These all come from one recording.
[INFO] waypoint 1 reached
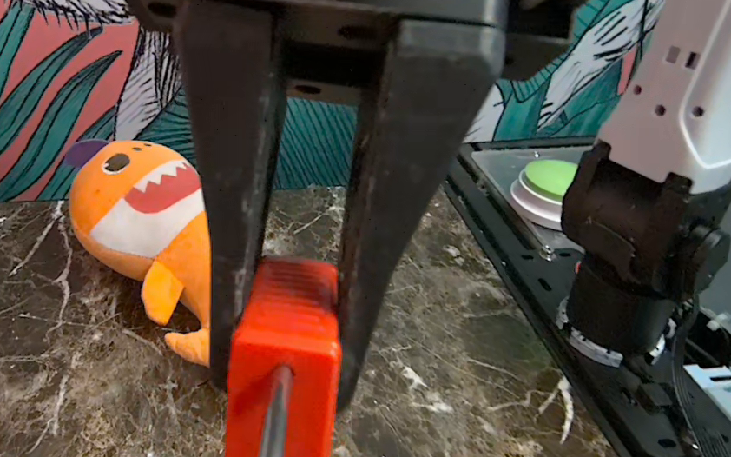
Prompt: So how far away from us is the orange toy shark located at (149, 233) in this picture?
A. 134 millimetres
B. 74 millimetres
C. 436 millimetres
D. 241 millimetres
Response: C

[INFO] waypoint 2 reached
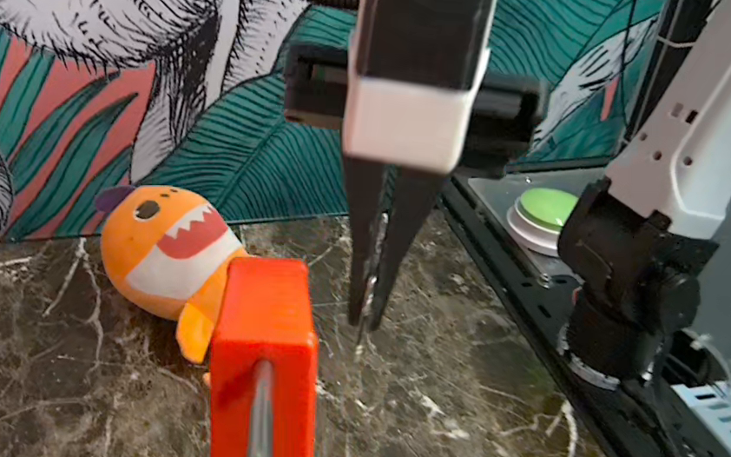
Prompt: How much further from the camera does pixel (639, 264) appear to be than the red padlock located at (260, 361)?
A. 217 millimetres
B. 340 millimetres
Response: B

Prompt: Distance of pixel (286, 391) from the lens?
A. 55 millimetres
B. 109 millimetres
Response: B

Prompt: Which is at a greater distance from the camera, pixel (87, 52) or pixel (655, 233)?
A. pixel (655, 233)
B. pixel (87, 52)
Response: B

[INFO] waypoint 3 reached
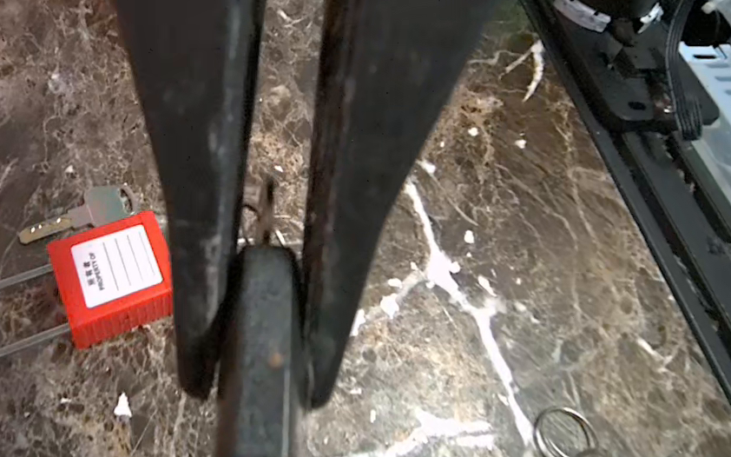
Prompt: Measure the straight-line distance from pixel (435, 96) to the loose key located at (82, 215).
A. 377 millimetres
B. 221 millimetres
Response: B

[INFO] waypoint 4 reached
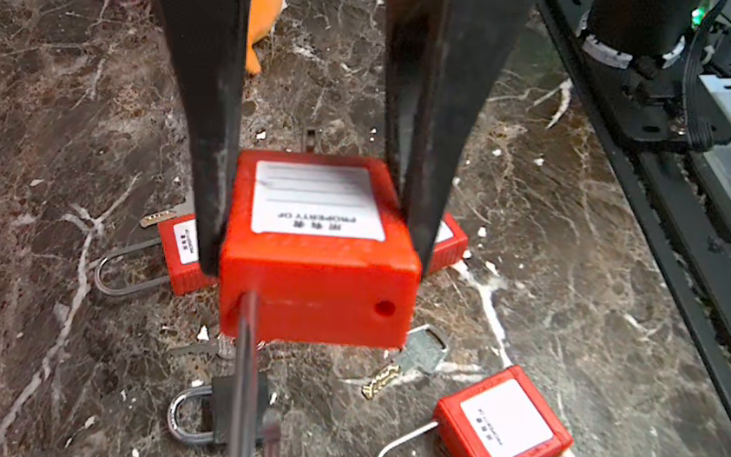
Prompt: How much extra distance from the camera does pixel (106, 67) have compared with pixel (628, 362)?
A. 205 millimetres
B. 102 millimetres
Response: B

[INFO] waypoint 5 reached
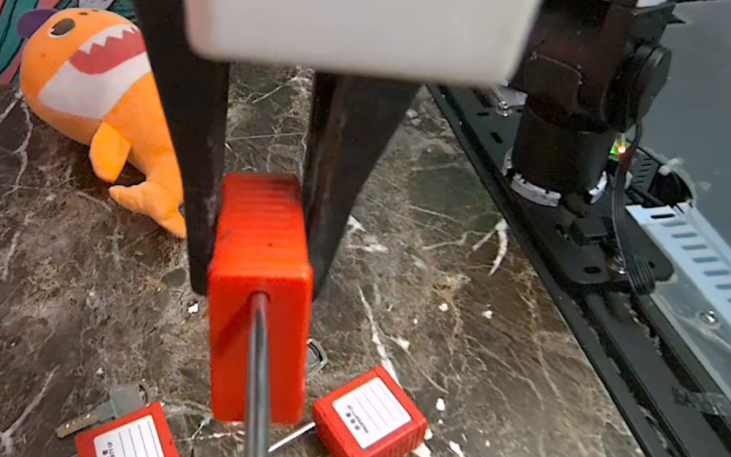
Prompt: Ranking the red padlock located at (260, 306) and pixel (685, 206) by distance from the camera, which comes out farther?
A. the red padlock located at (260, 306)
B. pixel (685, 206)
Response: B

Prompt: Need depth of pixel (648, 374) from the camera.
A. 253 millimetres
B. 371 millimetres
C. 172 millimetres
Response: B

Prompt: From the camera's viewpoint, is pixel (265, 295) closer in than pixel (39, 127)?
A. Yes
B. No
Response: A

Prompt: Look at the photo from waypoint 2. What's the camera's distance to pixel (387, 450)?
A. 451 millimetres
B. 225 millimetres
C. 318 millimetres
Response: A

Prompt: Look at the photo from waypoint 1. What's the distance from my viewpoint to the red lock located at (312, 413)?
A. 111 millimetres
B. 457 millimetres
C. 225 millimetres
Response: A

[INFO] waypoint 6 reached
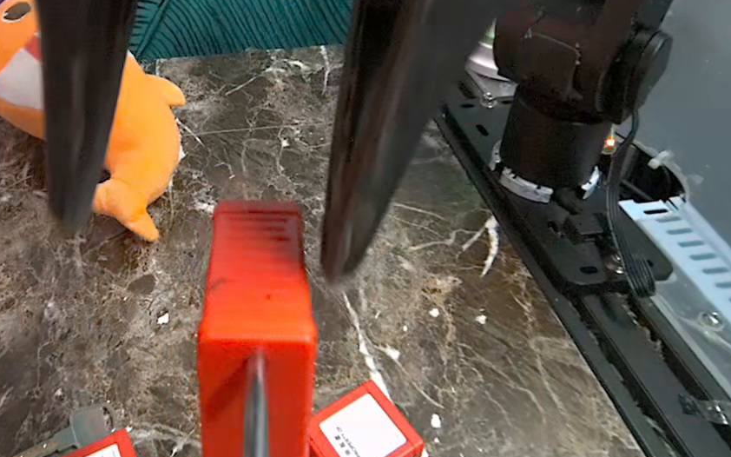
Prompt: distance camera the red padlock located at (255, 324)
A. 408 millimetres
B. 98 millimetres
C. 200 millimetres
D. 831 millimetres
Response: B

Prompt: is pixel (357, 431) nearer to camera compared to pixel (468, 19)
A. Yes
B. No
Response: B

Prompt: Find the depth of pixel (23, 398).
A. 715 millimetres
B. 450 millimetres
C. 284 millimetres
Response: C

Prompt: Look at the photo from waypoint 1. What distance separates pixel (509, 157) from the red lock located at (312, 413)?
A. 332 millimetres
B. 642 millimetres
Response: B

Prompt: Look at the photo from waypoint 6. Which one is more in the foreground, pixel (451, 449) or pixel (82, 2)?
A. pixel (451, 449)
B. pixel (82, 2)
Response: B

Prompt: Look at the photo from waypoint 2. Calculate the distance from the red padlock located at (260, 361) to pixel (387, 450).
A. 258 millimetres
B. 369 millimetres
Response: B

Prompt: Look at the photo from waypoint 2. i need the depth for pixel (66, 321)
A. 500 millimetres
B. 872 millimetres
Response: A

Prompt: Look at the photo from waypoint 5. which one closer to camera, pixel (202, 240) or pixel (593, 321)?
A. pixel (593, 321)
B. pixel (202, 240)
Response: B

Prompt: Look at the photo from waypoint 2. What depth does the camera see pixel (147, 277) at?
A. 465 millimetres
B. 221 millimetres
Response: A

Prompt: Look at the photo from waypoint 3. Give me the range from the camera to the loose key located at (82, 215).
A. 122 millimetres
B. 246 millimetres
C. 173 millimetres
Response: B

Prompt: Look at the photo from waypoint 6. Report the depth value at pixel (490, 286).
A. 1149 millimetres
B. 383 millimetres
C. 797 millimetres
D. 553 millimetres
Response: B

